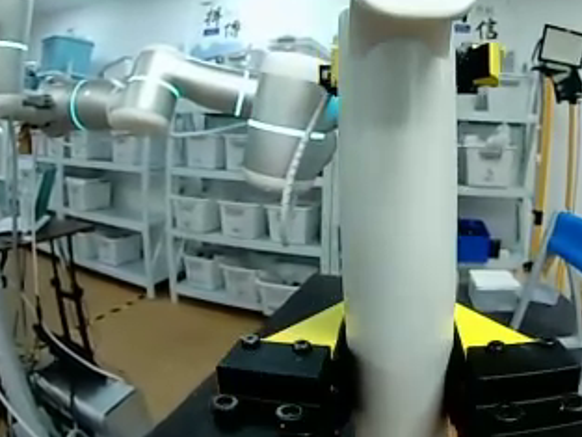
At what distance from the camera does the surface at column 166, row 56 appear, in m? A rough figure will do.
around 0.75 metres
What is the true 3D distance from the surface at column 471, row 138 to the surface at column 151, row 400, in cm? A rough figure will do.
around 209 centimetres
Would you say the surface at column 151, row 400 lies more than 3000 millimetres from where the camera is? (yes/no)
no
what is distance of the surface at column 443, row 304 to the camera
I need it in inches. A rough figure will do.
around 3 inches
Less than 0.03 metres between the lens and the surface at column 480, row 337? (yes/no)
no
